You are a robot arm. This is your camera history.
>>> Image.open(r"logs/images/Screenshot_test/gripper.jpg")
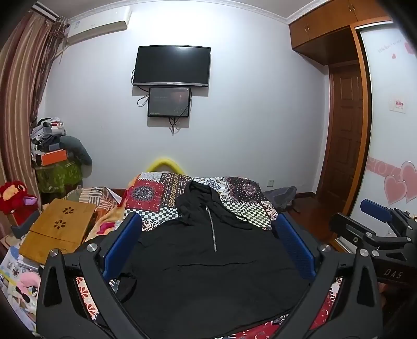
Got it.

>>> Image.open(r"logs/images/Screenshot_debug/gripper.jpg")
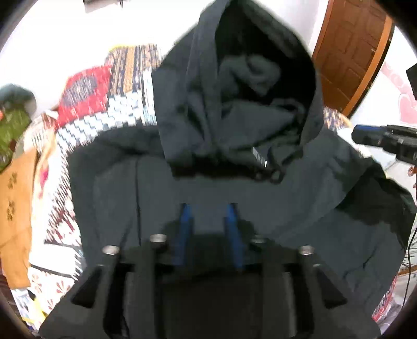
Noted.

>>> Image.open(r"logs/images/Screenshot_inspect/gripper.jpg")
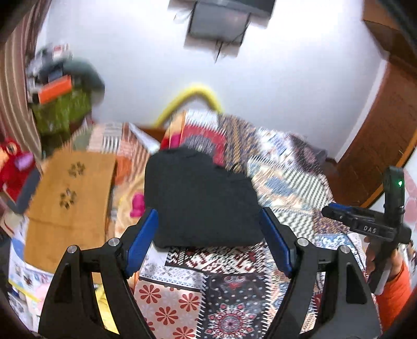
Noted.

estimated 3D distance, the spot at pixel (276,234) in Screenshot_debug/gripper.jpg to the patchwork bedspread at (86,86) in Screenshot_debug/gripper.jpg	50 cm
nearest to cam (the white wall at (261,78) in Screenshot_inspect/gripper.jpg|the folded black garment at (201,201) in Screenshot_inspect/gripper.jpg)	The folded black garment
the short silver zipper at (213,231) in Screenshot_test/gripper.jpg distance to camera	52 cm
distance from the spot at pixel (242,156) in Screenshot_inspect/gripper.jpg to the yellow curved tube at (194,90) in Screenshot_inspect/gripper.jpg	86 cm
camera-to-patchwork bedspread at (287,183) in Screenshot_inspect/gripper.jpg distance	57 cm
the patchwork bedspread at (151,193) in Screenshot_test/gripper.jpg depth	72 cm
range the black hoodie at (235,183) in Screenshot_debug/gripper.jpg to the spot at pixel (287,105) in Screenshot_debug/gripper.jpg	13 cm
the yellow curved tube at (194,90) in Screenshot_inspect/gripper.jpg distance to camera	117 cm
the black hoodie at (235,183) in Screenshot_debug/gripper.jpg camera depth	20 cm
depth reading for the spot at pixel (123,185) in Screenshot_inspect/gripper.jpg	59 cm
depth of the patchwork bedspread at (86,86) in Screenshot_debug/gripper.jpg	28 cm
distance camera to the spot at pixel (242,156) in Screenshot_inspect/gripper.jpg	58 cm
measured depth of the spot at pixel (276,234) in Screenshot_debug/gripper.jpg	16 cm
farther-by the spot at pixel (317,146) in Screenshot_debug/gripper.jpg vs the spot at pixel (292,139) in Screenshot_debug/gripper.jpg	6 cm
